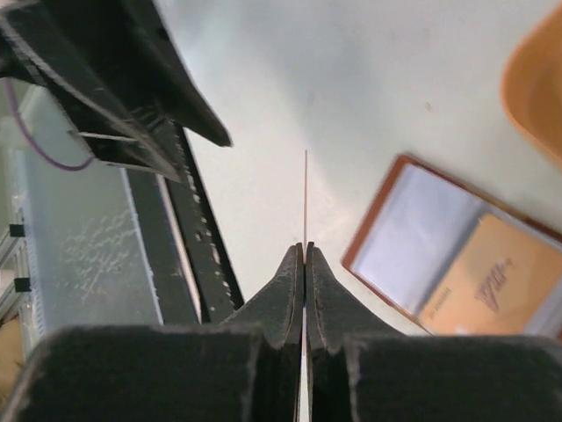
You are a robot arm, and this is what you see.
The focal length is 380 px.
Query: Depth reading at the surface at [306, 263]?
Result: Depth: 12 centimetres.
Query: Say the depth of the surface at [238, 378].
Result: Roughly 3 centimetres.
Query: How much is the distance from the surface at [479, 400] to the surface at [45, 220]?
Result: I'd say 86 centimetres.
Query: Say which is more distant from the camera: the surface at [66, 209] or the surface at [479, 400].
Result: The surface at [66, 209] is deeper.
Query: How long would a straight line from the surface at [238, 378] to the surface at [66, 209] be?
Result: Straight line: 76 centimetres.
